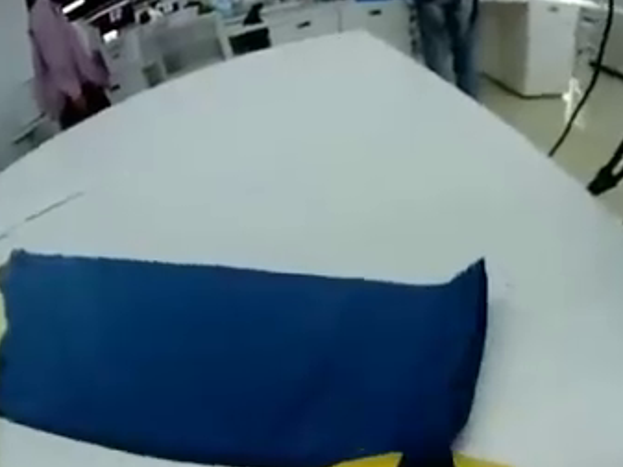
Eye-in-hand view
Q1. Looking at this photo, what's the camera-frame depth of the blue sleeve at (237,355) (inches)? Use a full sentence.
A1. The blue sleeve at (237,355) has a depth from the camera of 6.8 inches.

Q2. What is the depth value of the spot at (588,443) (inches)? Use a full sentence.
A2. The spot at (588,443) lies at roughly 3.7 inches from the camera.

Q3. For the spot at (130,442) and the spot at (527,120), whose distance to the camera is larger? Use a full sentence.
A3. Depth comparison of the spot at (130,442) and the spot at (527,120): the farther is the spot at (527,120).

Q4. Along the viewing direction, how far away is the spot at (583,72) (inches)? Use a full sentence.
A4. From the lens, the spot at (583,72) is about 104.6 inches away.

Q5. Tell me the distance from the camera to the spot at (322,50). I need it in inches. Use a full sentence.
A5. The depth at the spot at (322,50) is 29.6 inches.

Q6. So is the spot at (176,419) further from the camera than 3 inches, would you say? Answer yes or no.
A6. Yes.

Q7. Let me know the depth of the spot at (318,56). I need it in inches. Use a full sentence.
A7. From the lens, the spot at (318,56) is about 27.6 inches away.

